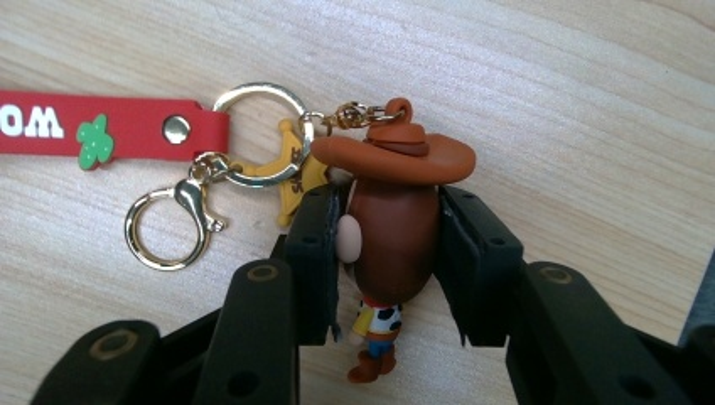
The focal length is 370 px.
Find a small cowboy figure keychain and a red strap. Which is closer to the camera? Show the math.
Small cowboy figure keychain: pixel (405, 161), depth ≈ 8.0 cm
Red strap: pixel (93, 129), depth ≈ 10.1 cm
Depths: 8.0 < 10.1
Answer: small cowboy figure keychain
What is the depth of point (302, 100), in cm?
10.7
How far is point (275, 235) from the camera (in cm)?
10.9
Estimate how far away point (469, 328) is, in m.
0.079
